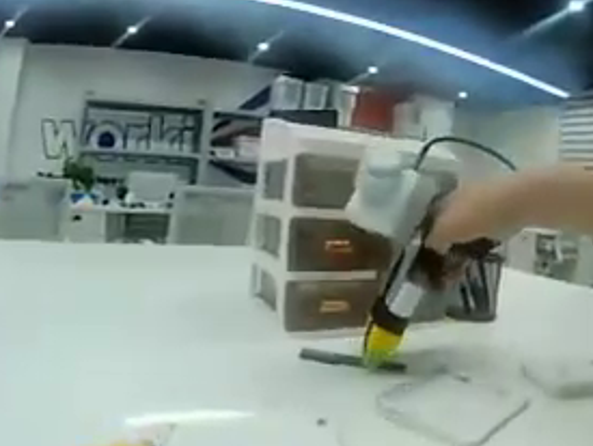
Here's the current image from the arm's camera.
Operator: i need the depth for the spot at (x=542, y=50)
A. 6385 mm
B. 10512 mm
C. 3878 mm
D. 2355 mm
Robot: C
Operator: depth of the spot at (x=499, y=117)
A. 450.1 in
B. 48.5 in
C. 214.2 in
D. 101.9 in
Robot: C
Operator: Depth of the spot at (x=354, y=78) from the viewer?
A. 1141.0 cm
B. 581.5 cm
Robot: B
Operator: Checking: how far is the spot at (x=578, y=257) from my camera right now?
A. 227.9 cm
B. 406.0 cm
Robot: B
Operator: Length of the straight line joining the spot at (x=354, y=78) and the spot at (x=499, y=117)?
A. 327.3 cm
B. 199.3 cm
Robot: B
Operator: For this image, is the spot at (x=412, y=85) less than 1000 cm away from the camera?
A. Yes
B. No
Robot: A
